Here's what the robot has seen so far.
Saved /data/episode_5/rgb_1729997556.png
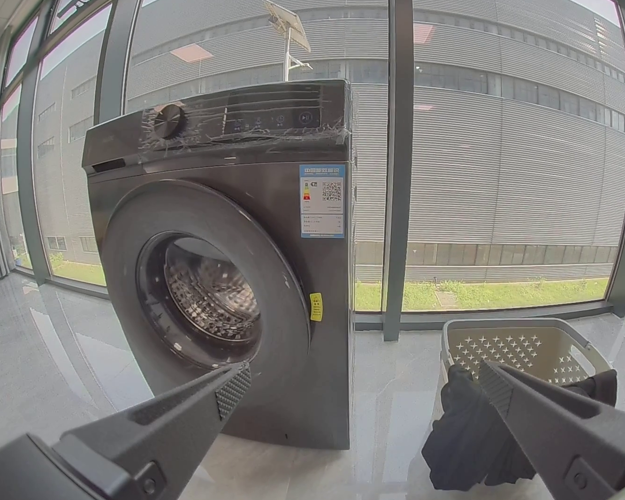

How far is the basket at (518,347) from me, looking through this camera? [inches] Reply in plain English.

Around 19.1 inches.

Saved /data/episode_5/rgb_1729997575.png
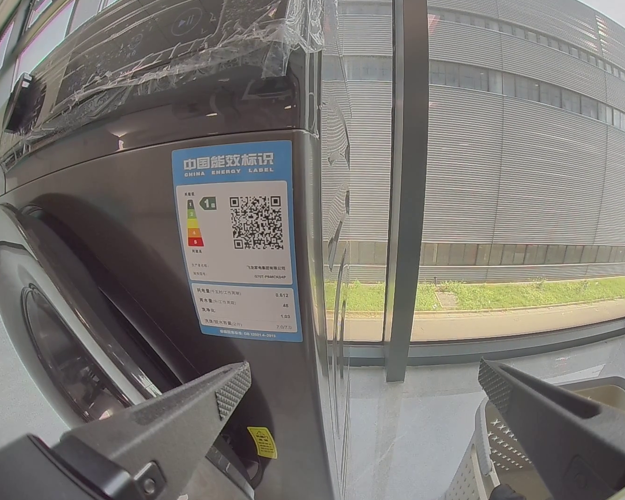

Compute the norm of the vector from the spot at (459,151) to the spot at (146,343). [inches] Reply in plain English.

approx 33.3 inches

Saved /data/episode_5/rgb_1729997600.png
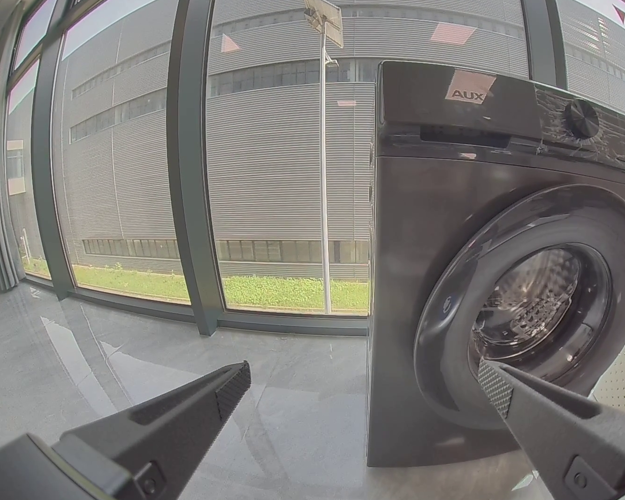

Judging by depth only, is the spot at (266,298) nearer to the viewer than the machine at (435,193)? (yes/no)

No

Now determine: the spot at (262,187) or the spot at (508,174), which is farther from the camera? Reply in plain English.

The spot at (262,187), I'd say.

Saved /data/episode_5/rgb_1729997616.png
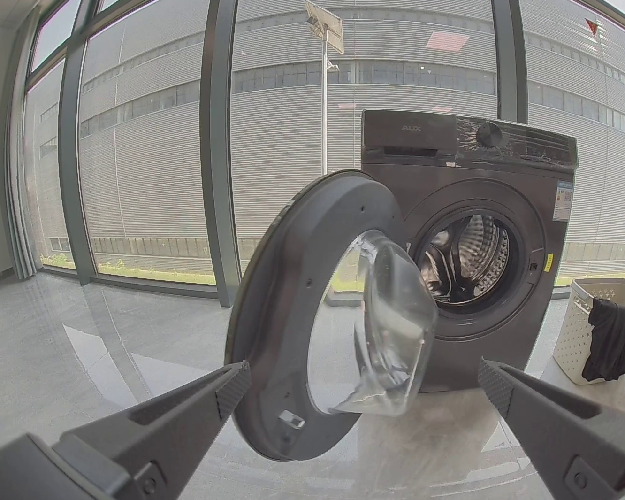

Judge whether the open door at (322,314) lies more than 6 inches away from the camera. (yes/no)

Yes

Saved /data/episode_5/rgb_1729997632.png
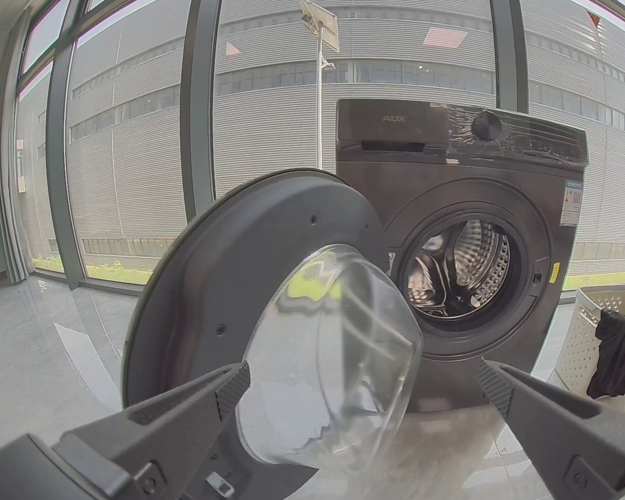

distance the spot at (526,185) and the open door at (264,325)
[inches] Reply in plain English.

Best guess: 21.2 inches.

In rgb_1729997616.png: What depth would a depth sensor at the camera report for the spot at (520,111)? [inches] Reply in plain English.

Looks like 29.4 inches.

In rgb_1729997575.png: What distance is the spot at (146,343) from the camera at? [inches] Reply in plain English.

Roughly 5.8 inches.

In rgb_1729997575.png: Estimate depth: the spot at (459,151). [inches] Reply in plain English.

The camera is 25.4 inches from the spot at (459,151).

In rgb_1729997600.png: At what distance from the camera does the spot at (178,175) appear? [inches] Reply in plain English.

About 35.2 inches.

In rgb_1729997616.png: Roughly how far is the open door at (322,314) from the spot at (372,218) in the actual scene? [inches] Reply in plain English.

approx 6.1 inches

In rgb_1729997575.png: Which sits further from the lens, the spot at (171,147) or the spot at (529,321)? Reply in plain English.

The more distant is the spot at (529,321).

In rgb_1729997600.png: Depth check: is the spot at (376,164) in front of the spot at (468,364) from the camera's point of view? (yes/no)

Yes

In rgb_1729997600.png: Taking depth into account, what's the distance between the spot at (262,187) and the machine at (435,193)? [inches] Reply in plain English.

Close to 33.3 inches.

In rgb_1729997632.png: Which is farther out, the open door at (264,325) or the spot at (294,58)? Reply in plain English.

The spot at (294,58), I'd say.

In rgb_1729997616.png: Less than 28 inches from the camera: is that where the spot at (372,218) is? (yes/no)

Yes

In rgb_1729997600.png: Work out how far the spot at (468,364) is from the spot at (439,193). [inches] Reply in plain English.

I'd say 11.0 inches.

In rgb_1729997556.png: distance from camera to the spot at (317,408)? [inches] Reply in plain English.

The spot at (317,408) sits about 19.3 inches away.

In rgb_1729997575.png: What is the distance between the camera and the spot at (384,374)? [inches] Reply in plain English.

Looks like 31.8 inches.

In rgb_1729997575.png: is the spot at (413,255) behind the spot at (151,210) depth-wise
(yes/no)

Yes

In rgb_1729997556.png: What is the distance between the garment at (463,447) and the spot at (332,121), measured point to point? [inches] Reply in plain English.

My estimate is 22.0 inches.

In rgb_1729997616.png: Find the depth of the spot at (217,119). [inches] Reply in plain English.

The camera is 43.7 inches from the spot at (217,119).

